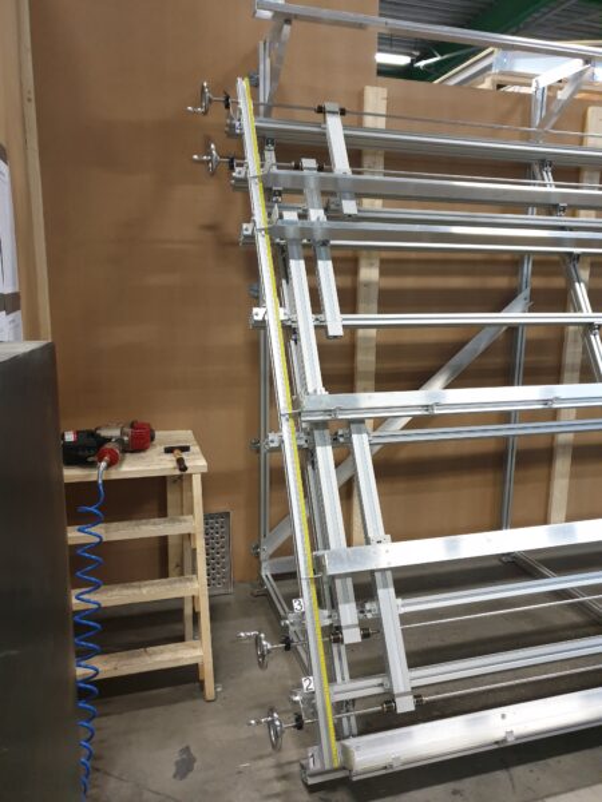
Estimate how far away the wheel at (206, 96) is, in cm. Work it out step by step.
Edge pixels: (186, 108), (230, 108)
True span ~ 17.4 cm
Span in the image = 230 - 186 = 44 px
Focal length ~ 600 px
Distance from the camera = focal length * true span / span in the image = 600 * 17.4 / 44 = 237.3 cm
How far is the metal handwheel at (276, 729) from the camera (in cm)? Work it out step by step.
Edge pixels: (270, 744), (302, 715)
True span ~ 14.1 cm
Span in the image = sqrt((302 - 270)**2 + (744 - 715)**2) = 43 px
Distance from the camera = focal length * true span / span in the image = 600 * 14.1 / 43 = 196.7 cm
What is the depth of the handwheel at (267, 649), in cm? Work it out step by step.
Edge pixels: (239, 631), (266, 667)
True span ~ 15.0 cm
Span in the image = sqrt((266 - 239)**2 + (667 - 631)**2) = 45 px
Distance from the camera = focal length * true span / span in the image = 600 * 15.0 / 45 = 200.0 cm
